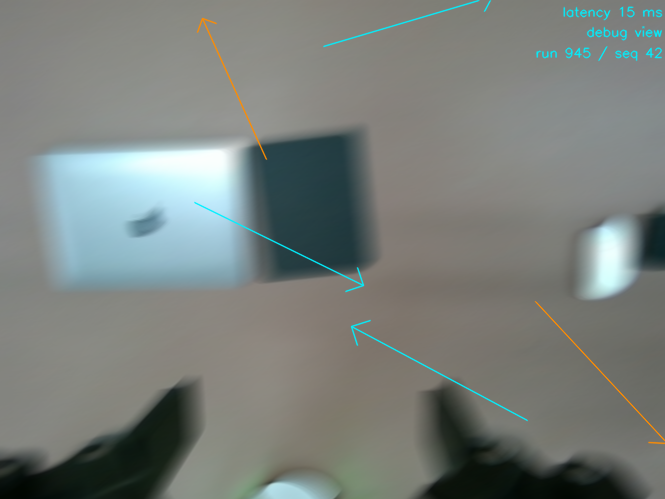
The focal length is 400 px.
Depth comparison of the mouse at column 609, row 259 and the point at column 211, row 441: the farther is the point at column 211, row 441.
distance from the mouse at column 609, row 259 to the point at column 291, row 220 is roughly 0.478 meters
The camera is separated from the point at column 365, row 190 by 0.602 meters.
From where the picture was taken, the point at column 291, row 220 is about 0.613 meters away.
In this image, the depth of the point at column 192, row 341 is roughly 0.661 meters.
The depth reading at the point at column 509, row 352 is 0.654 meters.
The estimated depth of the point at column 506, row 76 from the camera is 0.564 meters.
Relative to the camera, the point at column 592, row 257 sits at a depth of 0.596 meters.
